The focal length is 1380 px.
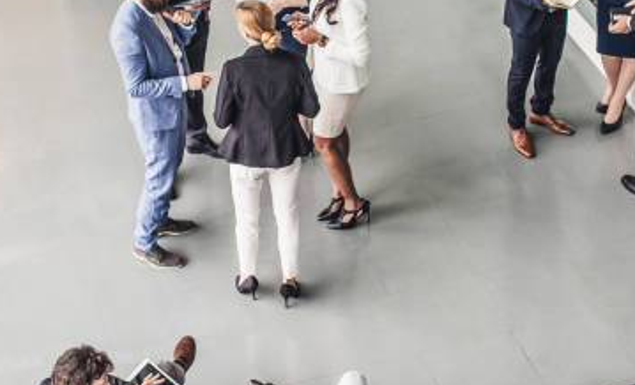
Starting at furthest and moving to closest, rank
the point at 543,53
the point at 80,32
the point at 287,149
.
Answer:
the point at 80,32, the point at 543,53, the point at 287,149

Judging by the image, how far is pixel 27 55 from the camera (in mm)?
9491

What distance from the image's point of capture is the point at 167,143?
24.0 feet

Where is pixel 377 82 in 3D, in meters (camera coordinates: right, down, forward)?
(0.40, -0.73, 9.06)

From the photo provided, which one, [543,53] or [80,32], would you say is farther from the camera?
[80,32]

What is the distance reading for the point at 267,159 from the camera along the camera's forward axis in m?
6.79

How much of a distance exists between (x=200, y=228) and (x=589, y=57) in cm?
300

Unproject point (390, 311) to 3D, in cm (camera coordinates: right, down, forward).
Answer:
(38, 63, 731)

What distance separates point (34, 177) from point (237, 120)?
2.14m

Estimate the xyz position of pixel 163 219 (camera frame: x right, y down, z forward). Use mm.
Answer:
(-845, 150, 7616)

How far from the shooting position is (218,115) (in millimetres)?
6732

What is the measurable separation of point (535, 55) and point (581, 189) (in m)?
0.84

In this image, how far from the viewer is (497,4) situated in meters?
9.71

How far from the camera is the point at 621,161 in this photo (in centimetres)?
824

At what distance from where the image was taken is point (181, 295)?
294 inches

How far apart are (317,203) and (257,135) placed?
1425 mm

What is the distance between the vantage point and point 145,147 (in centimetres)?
733

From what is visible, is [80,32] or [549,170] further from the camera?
[80,32]

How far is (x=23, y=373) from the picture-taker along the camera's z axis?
23.3 feet

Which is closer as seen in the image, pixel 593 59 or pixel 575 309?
pixel 575 309

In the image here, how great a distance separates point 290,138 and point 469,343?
4.67 ft

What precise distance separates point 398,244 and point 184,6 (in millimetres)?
1776

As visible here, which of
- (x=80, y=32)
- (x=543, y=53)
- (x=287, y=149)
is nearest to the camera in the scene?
(x=287, y=149)
